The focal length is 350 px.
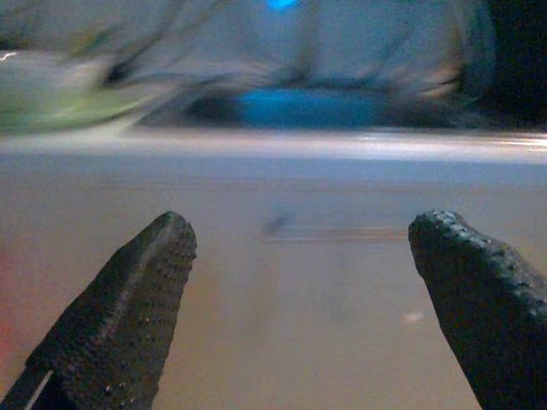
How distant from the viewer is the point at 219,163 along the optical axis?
0.350 meters

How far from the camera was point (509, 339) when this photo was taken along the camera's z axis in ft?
0.204

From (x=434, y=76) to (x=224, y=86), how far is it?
0.511 meters

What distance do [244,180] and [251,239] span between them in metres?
0.075

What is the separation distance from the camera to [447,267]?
0.082 m

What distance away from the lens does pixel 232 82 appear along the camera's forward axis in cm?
79.5

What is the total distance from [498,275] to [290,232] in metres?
0.328

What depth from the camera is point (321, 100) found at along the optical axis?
29.57 inches

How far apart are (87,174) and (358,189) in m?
0.280

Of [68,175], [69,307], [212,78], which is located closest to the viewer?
[69,307]

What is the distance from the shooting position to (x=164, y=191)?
0.362 meters

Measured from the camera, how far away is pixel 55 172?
347mm

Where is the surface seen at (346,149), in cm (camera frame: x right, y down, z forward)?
(7.7, -5.9, 36.8)

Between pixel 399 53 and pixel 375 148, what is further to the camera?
pixel 399 53

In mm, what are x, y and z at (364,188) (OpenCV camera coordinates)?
(95, -17, 367)

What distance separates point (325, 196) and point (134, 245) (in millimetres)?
304

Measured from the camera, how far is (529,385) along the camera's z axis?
0.059 meters

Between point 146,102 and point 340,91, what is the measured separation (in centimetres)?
48.7

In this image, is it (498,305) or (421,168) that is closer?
(498,305)

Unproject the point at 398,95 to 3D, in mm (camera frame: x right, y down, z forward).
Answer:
(269, -238, 745)

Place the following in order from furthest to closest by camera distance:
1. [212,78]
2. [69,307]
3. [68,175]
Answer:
[212,78] → [68,175] → [69,307]

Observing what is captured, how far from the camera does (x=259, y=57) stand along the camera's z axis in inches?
31.11

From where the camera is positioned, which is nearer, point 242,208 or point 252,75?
point 242,208
